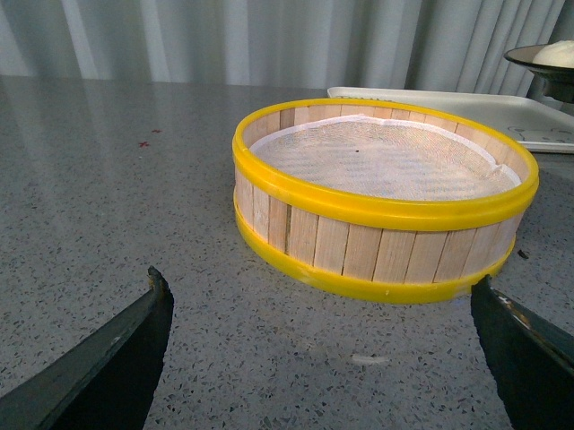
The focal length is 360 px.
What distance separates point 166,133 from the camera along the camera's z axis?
1.452 feet

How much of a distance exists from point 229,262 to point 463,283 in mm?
145

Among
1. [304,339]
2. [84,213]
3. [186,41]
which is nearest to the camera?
[304,339]

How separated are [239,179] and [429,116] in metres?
0.208

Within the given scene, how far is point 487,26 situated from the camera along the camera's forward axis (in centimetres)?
64.1

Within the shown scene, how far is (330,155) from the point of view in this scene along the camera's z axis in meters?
0.329

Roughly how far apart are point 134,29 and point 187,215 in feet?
1.843

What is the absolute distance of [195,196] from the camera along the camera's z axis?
12.23 inches

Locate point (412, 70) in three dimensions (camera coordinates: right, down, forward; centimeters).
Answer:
(25.6, -30.7, 72.7)

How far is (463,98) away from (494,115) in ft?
0.298

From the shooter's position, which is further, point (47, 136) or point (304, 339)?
point (47, 136)

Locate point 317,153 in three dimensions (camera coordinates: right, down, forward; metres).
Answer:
(0.029, -0.062, 0.331)

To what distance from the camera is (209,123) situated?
492mm

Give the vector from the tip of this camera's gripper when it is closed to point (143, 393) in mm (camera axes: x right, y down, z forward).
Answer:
(-42, 19, -19)

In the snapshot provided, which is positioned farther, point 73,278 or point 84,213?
point 84,213

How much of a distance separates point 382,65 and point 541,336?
708 mm

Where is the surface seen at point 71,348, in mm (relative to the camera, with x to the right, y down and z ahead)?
(-106, 63, 174)

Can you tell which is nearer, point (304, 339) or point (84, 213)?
point (304, 339)

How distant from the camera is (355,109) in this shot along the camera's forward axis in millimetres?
361

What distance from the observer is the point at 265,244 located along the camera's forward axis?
0.756ft

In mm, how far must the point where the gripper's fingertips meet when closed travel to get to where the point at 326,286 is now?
115

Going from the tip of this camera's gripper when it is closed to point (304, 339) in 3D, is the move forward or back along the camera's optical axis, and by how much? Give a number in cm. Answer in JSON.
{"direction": "forward", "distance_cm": 8.4}

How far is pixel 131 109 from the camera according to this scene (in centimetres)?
53.2

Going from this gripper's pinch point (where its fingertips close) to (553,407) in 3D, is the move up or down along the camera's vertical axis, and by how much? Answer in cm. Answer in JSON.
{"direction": "down", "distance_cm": 1.7}

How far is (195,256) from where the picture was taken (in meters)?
0.240

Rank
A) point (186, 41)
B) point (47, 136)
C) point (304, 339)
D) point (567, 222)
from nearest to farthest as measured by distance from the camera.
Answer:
point (304, 339) → point (567, 222) → point (47, 136) → point (186, 41)

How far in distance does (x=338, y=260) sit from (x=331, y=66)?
58.0cm
